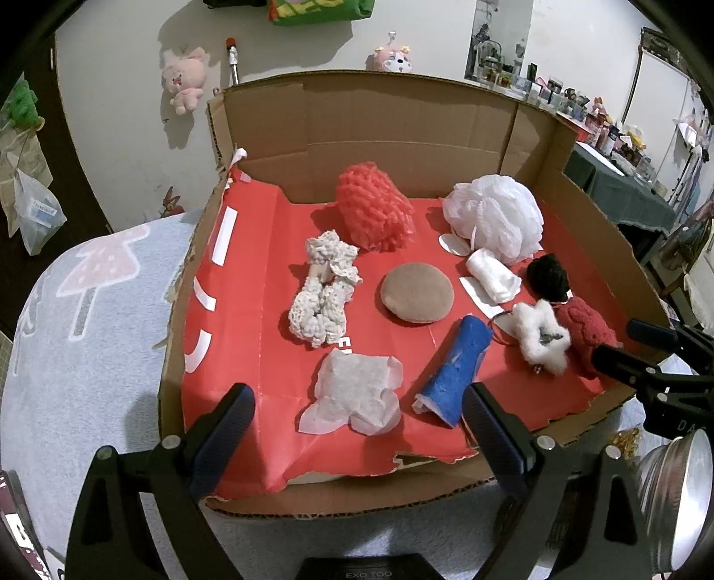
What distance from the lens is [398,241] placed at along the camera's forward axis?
0.218 metres

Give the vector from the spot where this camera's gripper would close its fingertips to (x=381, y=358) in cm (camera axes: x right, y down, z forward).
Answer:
(1.5, -0.6, 3.2)

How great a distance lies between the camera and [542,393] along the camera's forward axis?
158 mm

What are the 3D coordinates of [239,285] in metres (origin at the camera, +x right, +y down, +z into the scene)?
(-0.079, -0.016, 0.171)

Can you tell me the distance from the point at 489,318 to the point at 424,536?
15.9 cm

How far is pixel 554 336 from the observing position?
0.174 meters

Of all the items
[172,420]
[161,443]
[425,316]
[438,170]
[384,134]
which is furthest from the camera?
[438,170]

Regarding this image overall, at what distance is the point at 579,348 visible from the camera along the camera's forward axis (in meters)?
0.167

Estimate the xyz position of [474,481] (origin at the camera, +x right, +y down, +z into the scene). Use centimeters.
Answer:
(5.3, 7.8, 9.8)

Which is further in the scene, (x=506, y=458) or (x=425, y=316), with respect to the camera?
(x=425, y=316)

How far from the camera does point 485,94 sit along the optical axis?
0.181 meters

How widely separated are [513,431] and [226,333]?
0.498ft

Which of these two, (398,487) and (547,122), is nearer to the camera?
(398,487)

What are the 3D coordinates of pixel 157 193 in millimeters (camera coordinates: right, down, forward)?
(-932, -542, 935)

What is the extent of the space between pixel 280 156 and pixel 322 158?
0.130 feet

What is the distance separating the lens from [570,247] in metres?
0.235

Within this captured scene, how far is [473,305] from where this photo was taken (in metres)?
0.200

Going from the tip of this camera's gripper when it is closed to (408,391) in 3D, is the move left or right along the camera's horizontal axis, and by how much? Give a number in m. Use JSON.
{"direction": "right", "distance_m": 0.031}

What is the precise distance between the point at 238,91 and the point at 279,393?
23.6 cm

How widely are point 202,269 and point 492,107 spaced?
29.2 cm

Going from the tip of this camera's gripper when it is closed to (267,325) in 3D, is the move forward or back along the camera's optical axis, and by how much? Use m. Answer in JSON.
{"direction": "forward", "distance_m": 0.038}

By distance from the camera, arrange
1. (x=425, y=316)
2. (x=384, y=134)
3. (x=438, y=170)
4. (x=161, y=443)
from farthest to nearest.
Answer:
1. (x=438, y=170)
2. (x=384, y=134)
3. (x=425, y=316)
4. (x=161, y=443)

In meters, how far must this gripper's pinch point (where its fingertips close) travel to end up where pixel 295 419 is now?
0.048

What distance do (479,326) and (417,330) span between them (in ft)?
0.140

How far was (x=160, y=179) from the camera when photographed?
890mm

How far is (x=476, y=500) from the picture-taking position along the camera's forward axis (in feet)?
0.406

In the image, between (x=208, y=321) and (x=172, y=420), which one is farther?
(x=208, y=321)
